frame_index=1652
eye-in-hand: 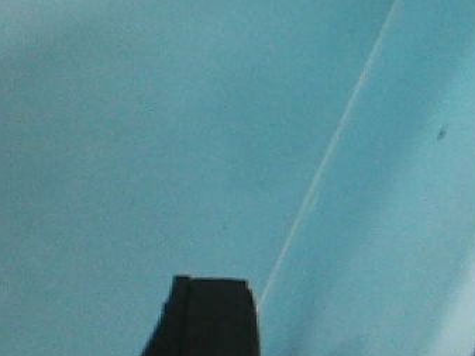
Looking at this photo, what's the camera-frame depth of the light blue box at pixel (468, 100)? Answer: 0.104 metres
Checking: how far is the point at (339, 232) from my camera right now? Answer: 0.151 metres
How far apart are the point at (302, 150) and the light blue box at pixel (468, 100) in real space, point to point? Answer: 0.078 metres
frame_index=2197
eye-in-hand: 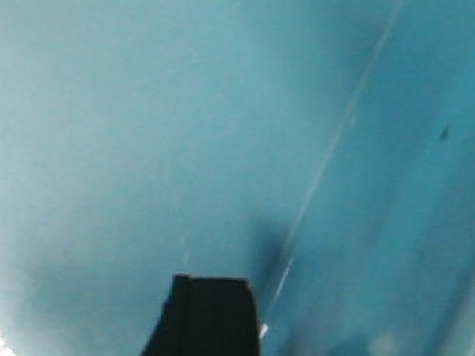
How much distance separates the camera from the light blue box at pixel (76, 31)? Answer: 0.134 metres
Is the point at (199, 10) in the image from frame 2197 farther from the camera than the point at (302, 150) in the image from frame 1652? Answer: no
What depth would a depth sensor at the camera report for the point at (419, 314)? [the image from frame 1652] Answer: 0.088 metres
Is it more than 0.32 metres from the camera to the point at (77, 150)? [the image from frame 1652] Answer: no
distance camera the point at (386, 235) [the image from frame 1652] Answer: 0.102 metres
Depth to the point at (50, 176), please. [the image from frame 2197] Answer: 0.139 metres
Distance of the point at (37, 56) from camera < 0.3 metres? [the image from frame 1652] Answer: yes
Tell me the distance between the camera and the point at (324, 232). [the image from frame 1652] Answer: 0.165 metres
